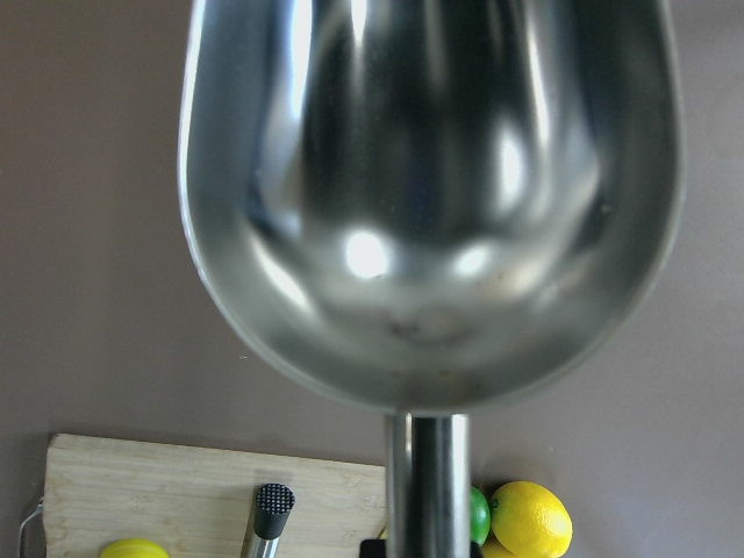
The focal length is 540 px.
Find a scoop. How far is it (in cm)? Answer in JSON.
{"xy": [433, 191], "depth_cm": 11.2}
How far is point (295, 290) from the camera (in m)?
0.11
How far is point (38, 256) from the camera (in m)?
0.36
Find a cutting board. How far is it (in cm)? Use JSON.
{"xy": [181, 496], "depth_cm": 44.6}
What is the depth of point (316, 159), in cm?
11.1
